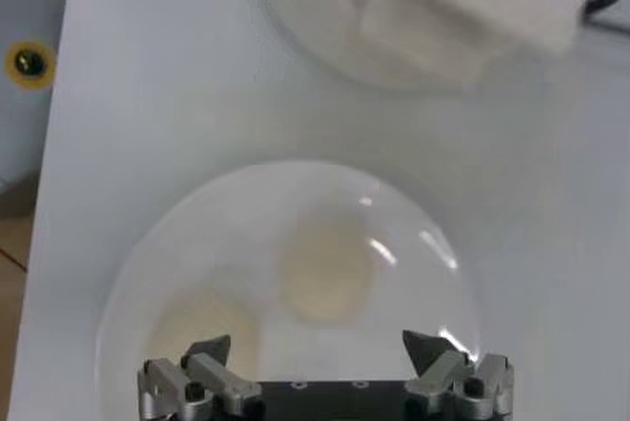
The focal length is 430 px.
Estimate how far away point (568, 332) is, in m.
0.429
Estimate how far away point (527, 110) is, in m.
0.419
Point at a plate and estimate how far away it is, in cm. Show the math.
Position in the image: (298, 260)
Edges: (96, 356), (441, 232)
Size in the image = √((441 − 96)² + (356 − 232)²) = 367 px
Physical size ≈ 28.6 cm
Distance from the camera = focal length × physical size / size in the image = 430 × 28.6 / 367 = 33.5 cm
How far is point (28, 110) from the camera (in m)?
0.759
